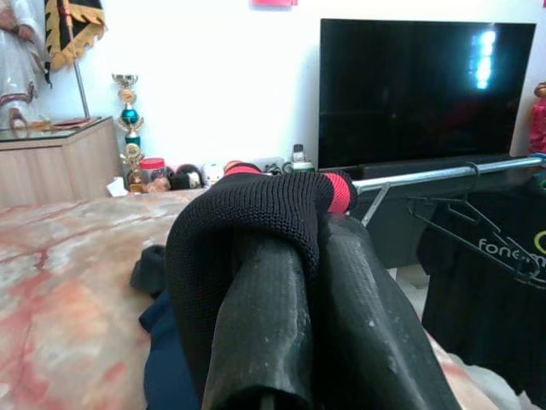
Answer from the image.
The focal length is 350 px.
Compute the depth difference, the spot at pixel <26, 291> minus the spot at pixel <235, 210>. (Unit: m) Leave out the unit.
=> 0.382
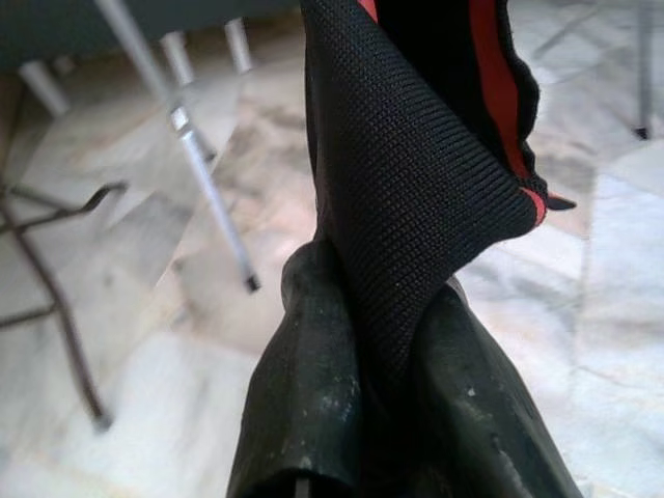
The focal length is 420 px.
Compute the depth difference, the spot at pixel <43, 341> minus the spot at pixel <118, 446>. (Unit: m) Leave out the unit.
=> 0.123
